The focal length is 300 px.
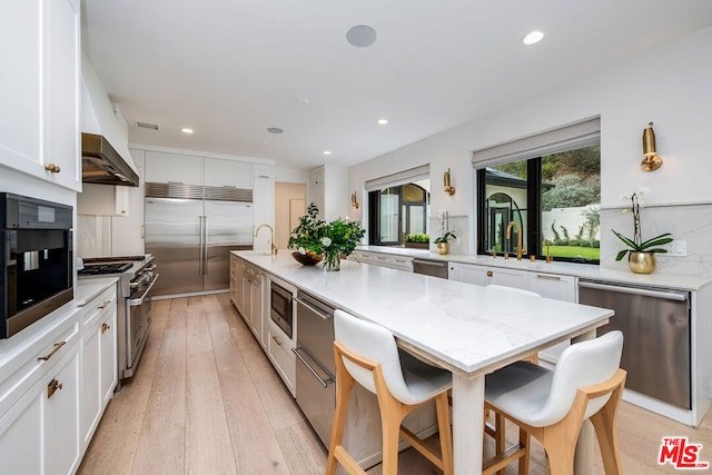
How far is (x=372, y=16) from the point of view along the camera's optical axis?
1969mm

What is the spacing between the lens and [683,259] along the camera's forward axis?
7.09 ft

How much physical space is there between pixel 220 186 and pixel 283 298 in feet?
13.5

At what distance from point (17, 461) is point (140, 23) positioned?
2.48 meters

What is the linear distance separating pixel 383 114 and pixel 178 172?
3.76 meters

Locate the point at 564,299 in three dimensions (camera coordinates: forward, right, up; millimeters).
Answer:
(2402, 1696, -507)

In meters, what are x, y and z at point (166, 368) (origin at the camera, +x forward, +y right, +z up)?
(2.54, -1.63, -1.13)

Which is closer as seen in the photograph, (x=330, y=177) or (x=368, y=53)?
(x=368, y=53)

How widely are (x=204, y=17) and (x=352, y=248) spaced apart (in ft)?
6.27

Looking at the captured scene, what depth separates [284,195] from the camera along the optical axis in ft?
23.1

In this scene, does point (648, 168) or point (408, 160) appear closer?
point (648, 168)

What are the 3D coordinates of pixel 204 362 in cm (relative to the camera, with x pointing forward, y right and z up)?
(268, -138, -113)

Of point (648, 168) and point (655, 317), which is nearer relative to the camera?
point (655, 317)

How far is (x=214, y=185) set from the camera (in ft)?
17.7

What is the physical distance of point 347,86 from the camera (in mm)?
2920

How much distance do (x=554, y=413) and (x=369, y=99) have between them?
3115 mm

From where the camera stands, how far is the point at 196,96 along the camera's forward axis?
10.2 ft

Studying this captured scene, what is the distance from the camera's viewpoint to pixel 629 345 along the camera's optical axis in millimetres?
2053

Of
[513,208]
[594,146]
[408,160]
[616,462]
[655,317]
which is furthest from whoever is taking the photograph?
[408,160]

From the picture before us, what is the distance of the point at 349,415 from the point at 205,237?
4834 mm

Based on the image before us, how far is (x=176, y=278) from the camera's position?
16.6 ft

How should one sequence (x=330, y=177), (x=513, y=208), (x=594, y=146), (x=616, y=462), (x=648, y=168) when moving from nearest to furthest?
(x=616, y=462) < (x=648, y=168) < (x=594, y=146) < (x=513, y=208) < (x=330, y=177)

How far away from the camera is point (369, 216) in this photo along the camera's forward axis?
6156 mm
